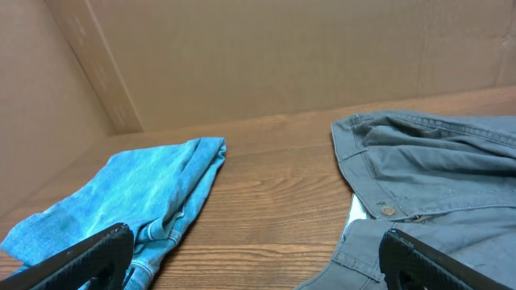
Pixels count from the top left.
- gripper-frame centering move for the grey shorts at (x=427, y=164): Right 21.9 cm and down 9.8 cm.
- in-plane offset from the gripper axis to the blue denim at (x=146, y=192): Left 16.2 cm and down 15.5 cm.
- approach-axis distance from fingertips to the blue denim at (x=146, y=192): 23.8 cm.
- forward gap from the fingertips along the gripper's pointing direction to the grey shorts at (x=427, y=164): 22.2 cm.
